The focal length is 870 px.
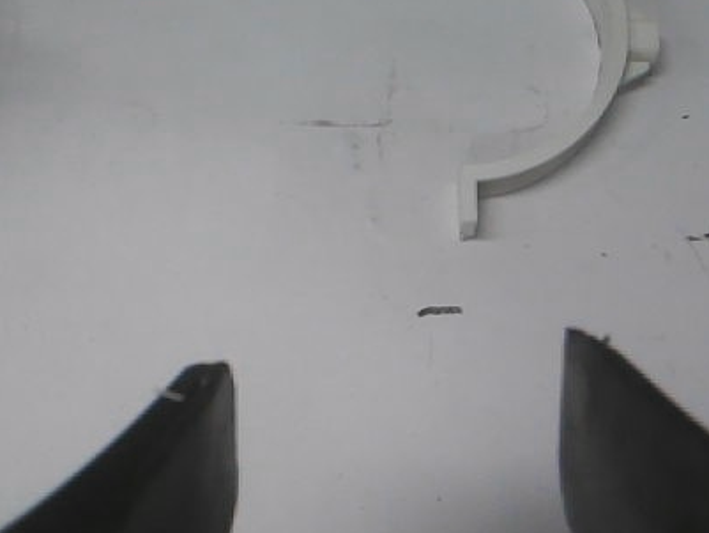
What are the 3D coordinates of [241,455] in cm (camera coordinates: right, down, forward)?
(-3.7, 6.2, 30.0)

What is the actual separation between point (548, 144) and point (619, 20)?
0.057m

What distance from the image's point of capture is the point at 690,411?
0.296 m

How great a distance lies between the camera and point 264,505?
29.6cm

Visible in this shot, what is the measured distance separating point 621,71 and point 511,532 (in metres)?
0.163

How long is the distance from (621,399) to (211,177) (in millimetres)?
245

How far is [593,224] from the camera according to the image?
31.4 centimetres

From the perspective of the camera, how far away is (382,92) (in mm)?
329

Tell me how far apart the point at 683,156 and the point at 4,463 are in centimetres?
26.0

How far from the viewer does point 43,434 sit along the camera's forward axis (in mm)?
304

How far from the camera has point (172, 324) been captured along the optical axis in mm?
311

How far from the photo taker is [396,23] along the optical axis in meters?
0.336

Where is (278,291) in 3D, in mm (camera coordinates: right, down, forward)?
(-27, 9, 313)

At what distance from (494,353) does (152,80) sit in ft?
0.539

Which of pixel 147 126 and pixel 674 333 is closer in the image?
pixel 674 333

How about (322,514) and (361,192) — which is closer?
(322,514)

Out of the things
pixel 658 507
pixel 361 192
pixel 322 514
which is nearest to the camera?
pixel 658 507

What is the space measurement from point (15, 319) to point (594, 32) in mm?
240

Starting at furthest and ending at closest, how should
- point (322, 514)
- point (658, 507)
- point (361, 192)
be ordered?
point (361, 192) > point (322, 514) > point (658, 507)

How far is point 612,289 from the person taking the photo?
30.7 centimetres

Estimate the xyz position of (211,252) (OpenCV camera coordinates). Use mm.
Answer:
(-52, -5, 317)

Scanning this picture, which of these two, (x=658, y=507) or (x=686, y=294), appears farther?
(x=686, y=294)

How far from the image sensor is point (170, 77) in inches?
13.15
